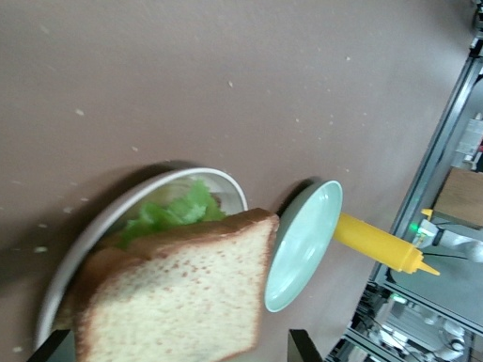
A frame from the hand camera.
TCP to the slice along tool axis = 5 centimeters
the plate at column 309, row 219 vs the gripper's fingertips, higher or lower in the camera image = higher
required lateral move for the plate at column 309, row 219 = right
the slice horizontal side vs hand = left
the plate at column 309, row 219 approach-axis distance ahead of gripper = 38 centimeters
